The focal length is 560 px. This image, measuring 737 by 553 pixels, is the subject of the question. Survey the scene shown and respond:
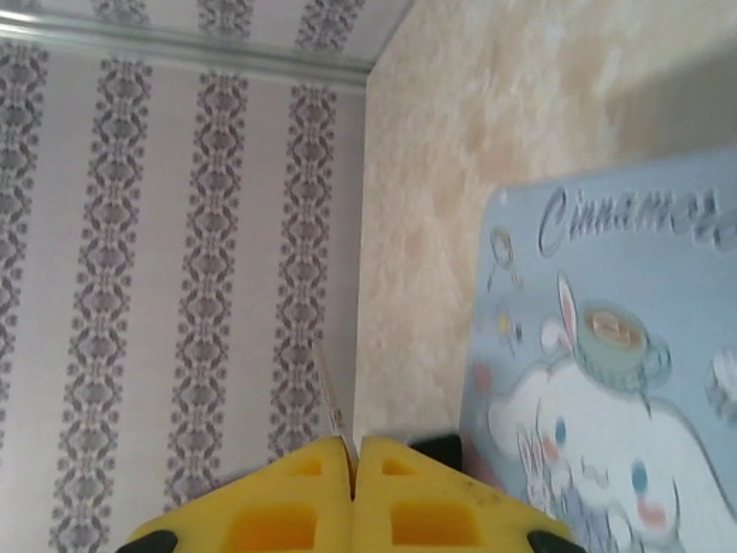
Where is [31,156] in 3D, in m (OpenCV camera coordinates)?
(-0.449, -0.160, 0.720)

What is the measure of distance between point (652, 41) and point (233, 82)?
66.0 cm

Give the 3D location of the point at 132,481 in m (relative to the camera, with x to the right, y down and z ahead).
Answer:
(-0.309, 0.268, 0.726)

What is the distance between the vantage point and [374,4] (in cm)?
68.0

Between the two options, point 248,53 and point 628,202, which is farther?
point 248,53

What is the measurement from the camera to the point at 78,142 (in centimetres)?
73.8

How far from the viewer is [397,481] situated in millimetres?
77

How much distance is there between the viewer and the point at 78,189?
734 mm

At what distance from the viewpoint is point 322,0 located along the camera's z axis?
0.675m

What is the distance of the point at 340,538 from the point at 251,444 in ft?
2.459

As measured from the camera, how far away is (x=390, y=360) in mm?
607

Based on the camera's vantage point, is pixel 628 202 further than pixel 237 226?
No

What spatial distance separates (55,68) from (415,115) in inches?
20.35

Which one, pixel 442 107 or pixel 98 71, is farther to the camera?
pixel 98 71

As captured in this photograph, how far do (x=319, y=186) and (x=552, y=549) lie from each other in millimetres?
785

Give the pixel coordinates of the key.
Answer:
(333, 401)

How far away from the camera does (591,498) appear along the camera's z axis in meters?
0.167

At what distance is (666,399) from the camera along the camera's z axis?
0.141 meters
